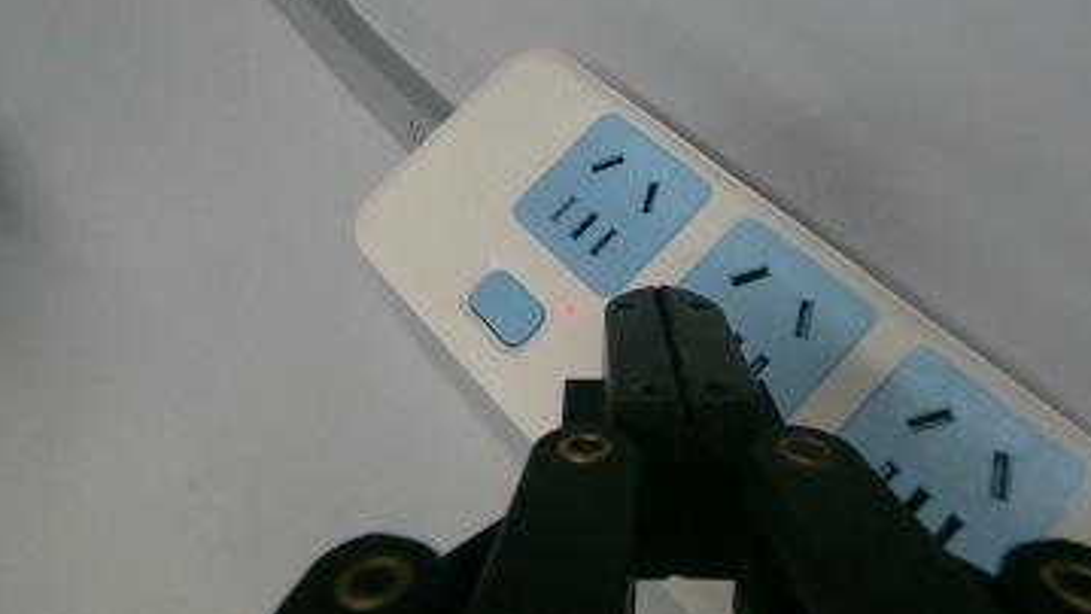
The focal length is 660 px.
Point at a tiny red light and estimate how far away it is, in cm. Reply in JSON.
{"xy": [569, 308], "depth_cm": 14.1}
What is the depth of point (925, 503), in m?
0.113
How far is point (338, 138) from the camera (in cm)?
21.1
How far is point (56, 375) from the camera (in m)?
0.210
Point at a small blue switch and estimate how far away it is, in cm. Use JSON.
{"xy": [505, 305], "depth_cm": 14.5}
